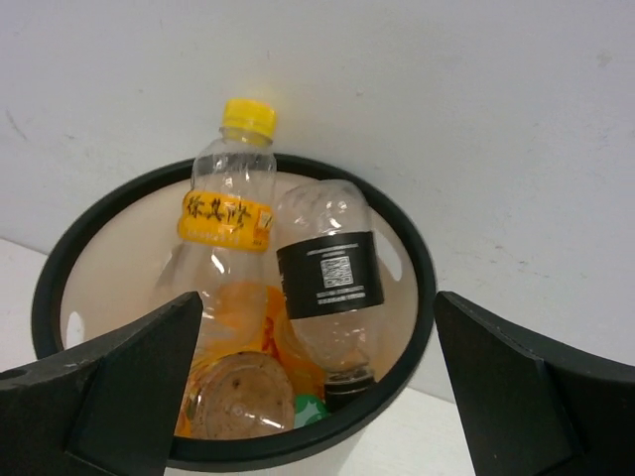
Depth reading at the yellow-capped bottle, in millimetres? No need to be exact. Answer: 215 mm
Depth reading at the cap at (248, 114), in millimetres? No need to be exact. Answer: 251 mm
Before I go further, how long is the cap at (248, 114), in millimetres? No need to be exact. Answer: 35 mm
